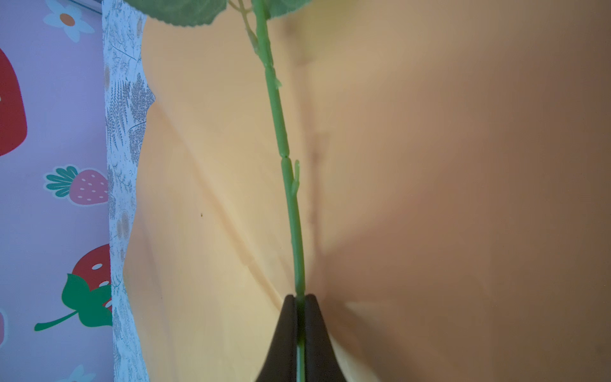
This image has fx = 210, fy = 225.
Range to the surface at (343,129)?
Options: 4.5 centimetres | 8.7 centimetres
8.7 centimetres
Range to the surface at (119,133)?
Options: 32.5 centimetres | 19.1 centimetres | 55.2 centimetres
32.5 centimetres
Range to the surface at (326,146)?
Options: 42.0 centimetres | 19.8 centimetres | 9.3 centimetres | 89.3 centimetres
9.3 centimetres
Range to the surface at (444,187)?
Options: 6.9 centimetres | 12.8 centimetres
6.9 centimetres
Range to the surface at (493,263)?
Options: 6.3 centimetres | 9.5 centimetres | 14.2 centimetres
6.3 centimetres
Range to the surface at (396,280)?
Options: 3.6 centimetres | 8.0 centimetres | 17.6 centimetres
8.0 centimetres
